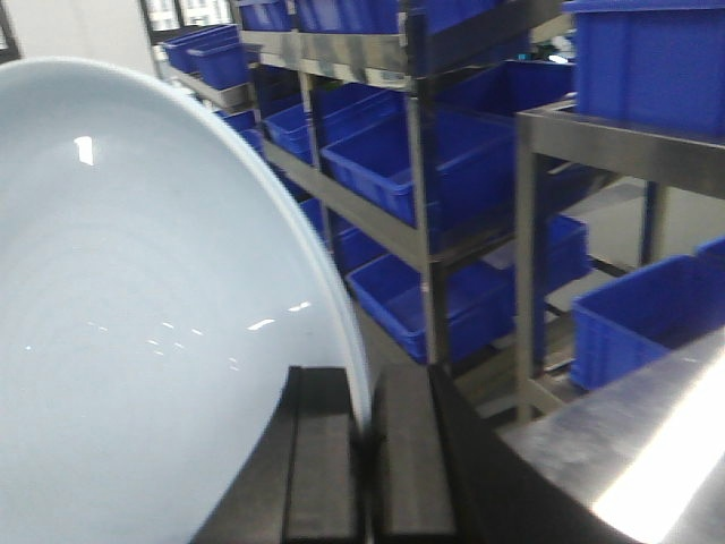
Query: Assess if the spot at pixel (663,283) is at a larger distance from the camera than the spot at pixel (49,188).
Result: Yep.
Query: Please report how much more distance separates the camera from the spot at pixel (637,467) than from the pale bluish-white glossy plate @ (146,319). Answer in a sentence.
Result: The depth offset of the spot at pixel (637,467) relative to the pale bluish-white glossy plate @ (146,319) is 0.158 meters.
Query: Which is farther from the spot the photo was taken from, the spot at pixel (255,100) or the spot at pixel (304,515)? Answer in a sentence.
Result: Of the two, the spot at pixel (255,100) and the spot at pixel (304,515), the farther is the spot at pixel (255,100).
